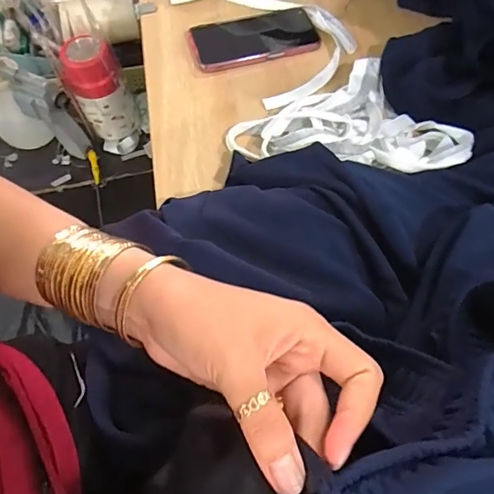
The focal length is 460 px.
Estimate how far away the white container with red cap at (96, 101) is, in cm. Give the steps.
Edges: (72, 37), (129, 152)
Real size ≈ 24.2 cm
Size in the image = √((129 - 72)² + (152 - 37)²) = 128 px
Distance from the camera = focal length · real size / size in the image = 460 · 24.2 / 128 = 87.0 cm
